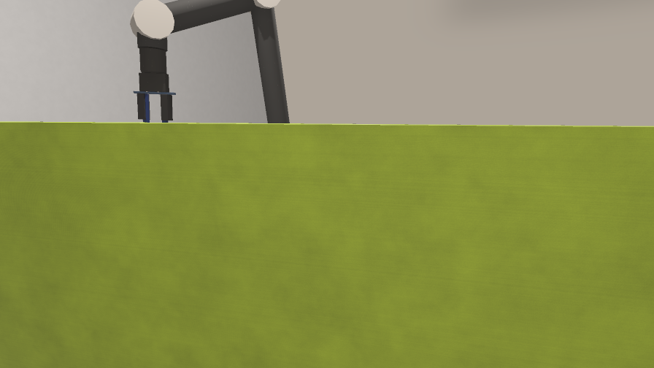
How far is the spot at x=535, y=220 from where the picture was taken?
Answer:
29.7 cm or so.
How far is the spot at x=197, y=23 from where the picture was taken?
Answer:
103.4 cm or so.
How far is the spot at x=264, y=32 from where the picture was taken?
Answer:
112.8 cm or so.
